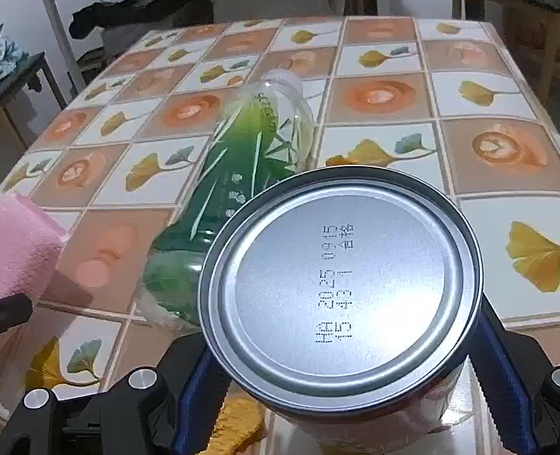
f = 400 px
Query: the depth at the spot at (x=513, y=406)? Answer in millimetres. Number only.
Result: 67
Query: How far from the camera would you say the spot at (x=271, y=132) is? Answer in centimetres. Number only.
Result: 22.9
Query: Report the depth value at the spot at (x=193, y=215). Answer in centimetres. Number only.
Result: 18.5
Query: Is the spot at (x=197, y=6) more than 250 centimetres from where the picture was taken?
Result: No
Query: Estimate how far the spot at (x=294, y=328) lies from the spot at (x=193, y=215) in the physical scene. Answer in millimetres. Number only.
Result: 115
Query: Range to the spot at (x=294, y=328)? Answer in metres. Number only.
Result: 0.083
